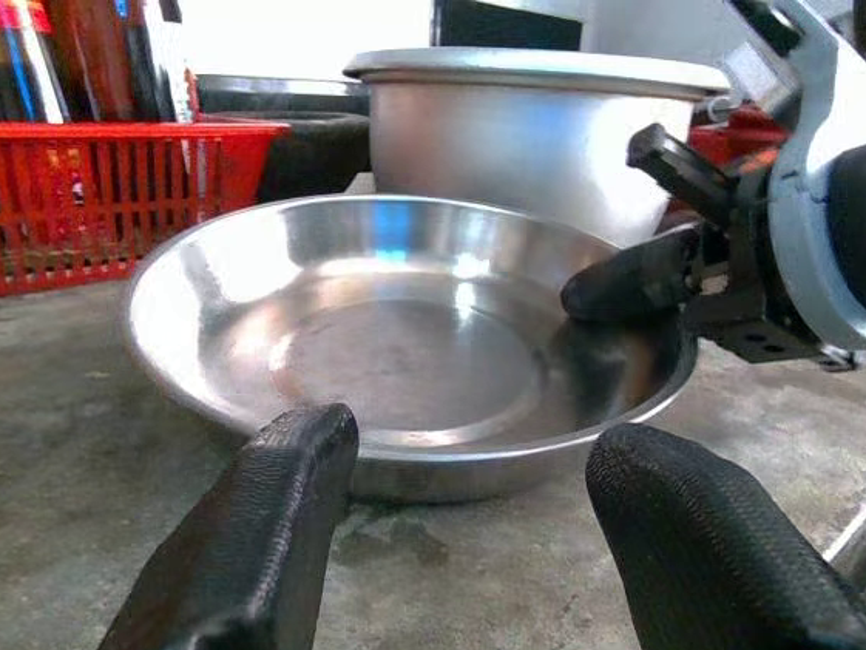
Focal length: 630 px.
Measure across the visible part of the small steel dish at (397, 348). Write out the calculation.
True span ≈ 16.9 cm
Endpoints: (135, 348), (695, 348)
Span in the image = 695 - 135 = 560 px
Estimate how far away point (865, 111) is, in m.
0.175
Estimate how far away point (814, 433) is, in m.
0.230
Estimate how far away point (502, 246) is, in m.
0.305
